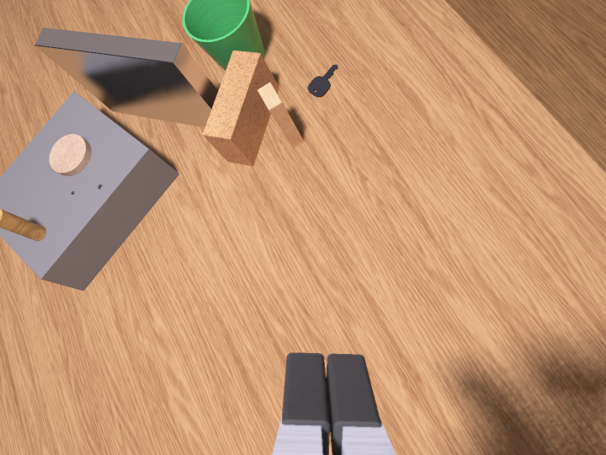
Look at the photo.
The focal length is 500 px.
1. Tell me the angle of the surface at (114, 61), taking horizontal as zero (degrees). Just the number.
90
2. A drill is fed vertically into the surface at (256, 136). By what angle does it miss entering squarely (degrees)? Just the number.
90
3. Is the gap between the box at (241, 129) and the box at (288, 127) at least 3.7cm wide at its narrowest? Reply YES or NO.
NO.
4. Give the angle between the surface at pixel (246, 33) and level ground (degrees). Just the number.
82
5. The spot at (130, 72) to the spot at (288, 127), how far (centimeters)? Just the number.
18.5
